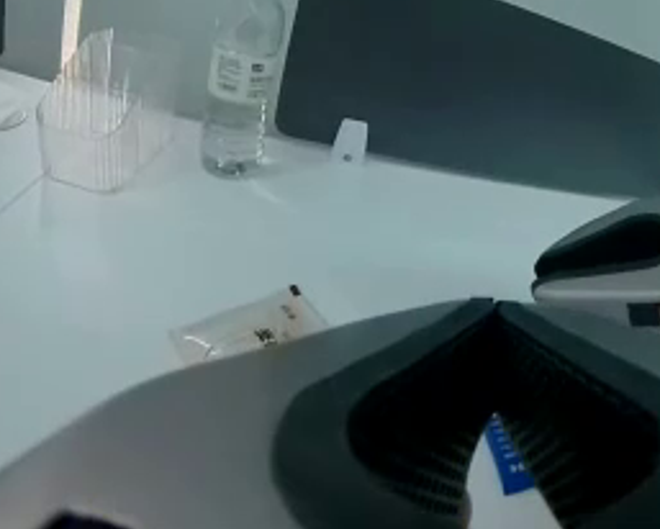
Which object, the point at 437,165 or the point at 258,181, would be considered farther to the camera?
the point at 437,165

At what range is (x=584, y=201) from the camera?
510 millimetres

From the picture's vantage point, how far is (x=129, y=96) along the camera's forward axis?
1.164 ft

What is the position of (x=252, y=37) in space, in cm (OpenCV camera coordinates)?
(-8.3, -19.6, 33.1)

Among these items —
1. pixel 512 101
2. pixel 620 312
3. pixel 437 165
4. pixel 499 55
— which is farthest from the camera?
pixel 437 165

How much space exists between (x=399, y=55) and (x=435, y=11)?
2.65 inches

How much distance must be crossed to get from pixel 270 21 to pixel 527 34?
0.300 m

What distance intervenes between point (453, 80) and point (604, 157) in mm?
285

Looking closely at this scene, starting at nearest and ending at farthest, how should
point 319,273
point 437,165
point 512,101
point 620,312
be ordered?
point 620,312, point 319,273, point 512,101, point 437,165

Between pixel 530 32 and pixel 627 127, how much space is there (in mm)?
236

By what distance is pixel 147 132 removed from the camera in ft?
1.294

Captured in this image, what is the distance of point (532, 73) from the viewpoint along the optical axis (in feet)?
1.299

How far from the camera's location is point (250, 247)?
0.354m

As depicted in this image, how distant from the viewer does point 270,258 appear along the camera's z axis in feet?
1.145

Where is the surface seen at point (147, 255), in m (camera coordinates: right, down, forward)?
(-0.141, -0.001, 0.325)

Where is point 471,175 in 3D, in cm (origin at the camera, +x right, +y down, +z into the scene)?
(19.0, -11.6, 51.0)

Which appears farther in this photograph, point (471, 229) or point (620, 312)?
point (471, 229)

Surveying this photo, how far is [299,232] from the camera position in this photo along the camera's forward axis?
380 millimetres

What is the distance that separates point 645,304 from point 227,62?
37.6cm

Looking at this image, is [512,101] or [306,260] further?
[512,101]

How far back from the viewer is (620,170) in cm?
48.7

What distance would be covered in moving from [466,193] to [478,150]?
64mm

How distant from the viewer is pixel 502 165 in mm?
492
